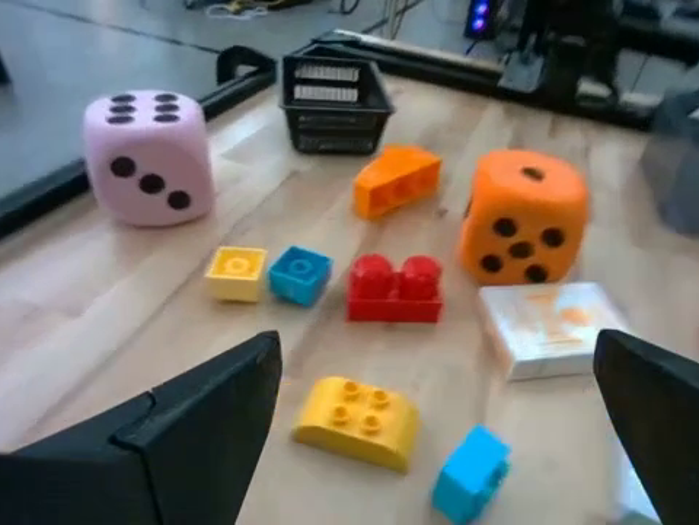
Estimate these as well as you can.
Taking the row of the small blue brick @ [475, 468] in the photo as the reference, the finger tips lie above it.
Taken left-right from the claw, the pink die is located 18.7 centimeters left.
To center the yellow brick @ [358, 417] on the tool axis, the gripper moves 3.2 centimeters left and 9.8 centimeters down.
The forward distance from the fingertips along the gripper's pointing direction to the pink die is 23.6 centimeters.
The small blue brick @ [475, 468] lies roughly 12.8 centimeters from the fingertips.
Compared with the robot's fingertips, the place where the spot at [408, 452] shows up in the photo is lower.
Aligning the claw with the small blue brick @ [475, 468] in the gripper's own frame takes 2.3 centimeters right and 10.3 centimeters down.
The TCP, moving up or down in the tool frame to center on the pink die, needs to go 0.9 centimeters up.
